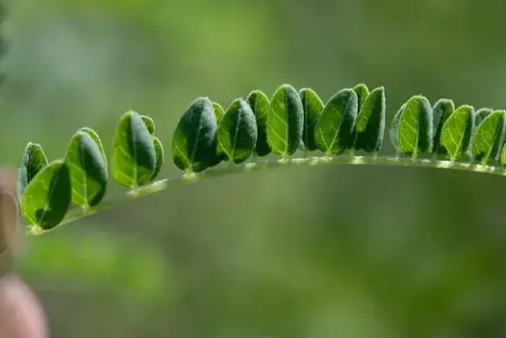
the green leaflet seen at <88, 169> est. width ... 5 millimeters
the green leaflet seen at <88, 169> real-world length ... 11 millimeters
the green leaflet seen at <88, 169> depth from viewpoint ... 239 millimeters
